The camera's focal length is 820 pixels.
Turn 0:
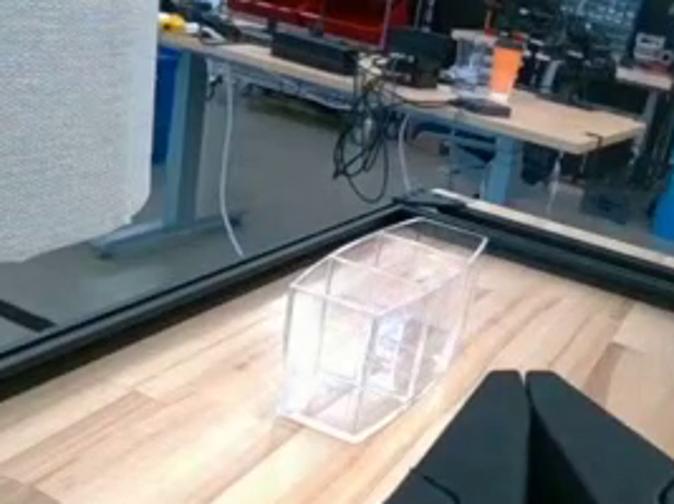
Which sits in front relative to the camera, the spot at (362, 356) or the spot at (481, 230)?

The spot at (362, 356).

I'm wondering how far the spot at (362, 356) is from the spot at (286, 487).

96 mm.

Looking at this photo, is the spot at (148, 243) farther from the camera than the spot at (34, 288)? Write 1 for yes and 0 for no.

1

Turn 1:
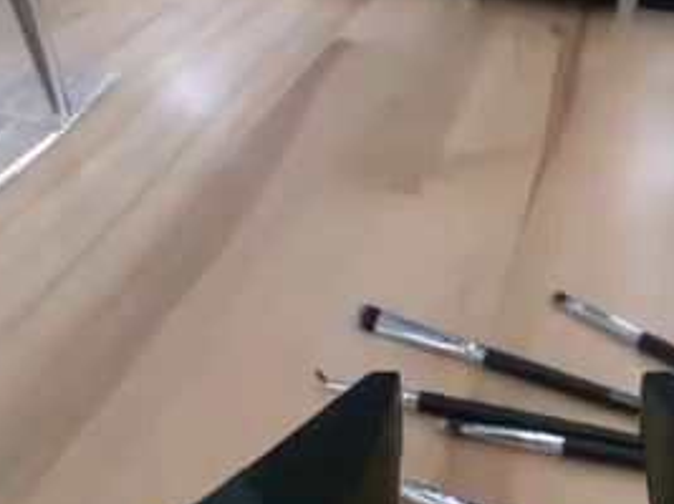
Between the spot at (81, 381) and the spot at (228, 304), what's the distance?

56 mm.

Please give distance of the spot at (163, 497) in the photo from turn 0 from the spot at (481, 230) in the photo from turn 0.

497 mm.

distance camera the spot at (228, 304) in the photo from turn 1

300 mm.

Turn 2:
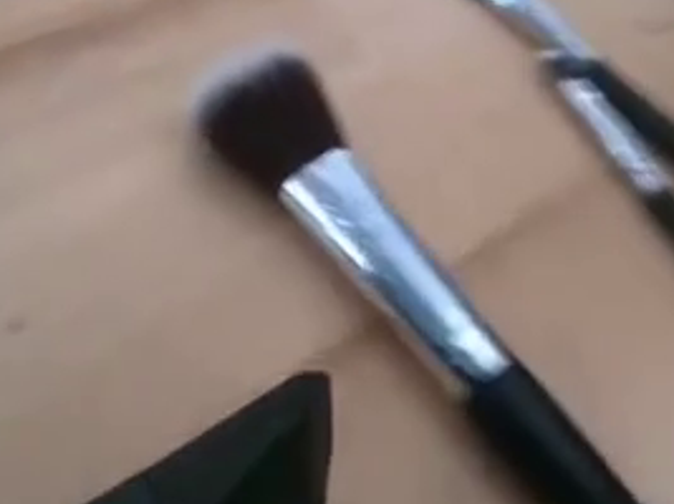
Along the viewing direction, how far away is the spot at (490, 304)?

137 mm.

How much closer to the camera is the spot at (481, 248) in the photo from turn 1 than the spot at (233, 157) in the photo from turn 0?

3442 mm.

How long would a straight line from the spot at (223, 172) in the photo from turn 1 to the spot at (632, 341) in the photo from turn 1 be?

192 mm.

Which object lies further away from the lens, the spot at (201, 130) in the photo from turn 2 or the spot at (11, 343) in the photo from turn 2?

The spot at (201, 130) in the photo from turn 2.

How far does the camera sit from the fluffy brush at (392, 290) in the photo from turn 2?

125 mm.

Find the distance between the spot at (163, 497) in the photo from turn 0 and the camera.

377 mm.

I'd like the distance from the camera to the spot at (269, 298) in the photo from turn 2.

130 mm.

